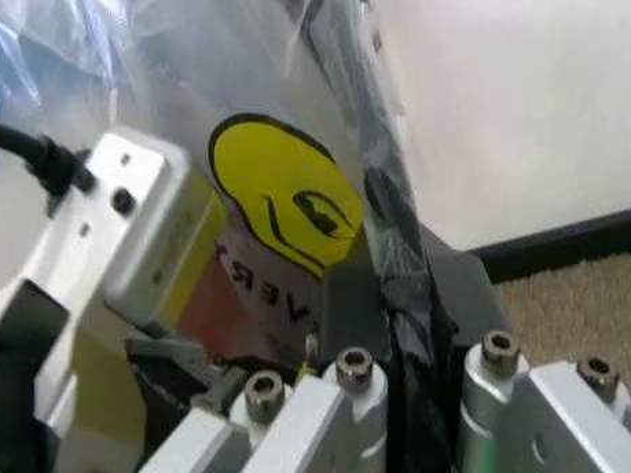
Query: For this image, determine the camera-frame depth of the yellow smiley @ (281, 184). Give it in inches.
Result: 5.3
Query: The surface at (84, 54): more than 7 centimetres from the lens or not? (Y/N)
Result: Y
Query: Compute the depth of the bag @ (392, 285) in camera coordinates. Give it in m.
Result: 0.101
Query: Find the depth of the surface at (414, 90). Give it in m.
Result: 0.421
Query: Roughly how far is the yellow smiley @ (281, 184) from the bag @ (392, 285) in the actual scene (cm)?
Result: 4.8
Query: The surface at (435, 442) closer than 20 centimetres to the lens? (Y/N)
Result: Y
